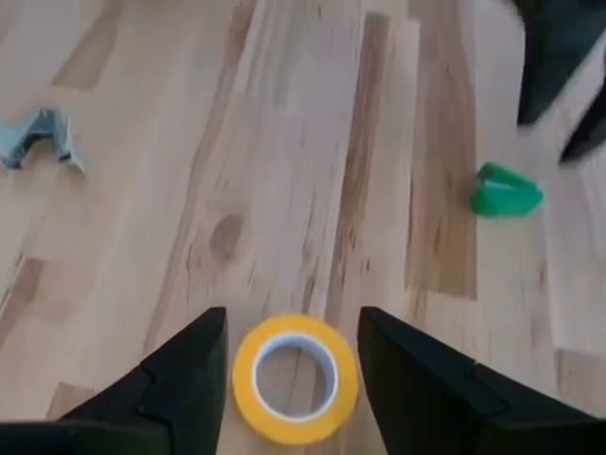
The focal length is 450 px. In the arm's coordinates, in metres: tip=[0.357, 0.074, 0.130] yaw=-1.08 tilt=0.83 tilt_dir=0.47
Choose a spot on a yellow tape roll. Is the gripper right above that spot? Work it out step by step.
Yellow tape roll: pixel (293, 378)
Going straight down, the gripper lands at: (272, 405)
Error right in the image ≈ 0.012 m
Error up in the image ≈ 0.013 m
Image right, in the arm's axes = (cos(yaw), sin(yaw)) = (cos(-1.08), sin(-1.08)) = (0.471, -0.882)
Image up, in the arm's axes = (-sin(yaw), cos(yaw)) = (0.882, 0.471)
Move = error right × image right + error up × image up = 0.012 × (0.471, -0.882) + 0.013 × (0.882, 0.471) = (0.017, -0.004) m
Target = tip + move = (0.357, 0.074) + (0.017, -0.004) = (0.374, 0.070) m
Distance to move = √(0.017² + (-0.004)²) = 0.017 m
Lined up (within 0.02 m)? 0.017 < 0.02, so yes
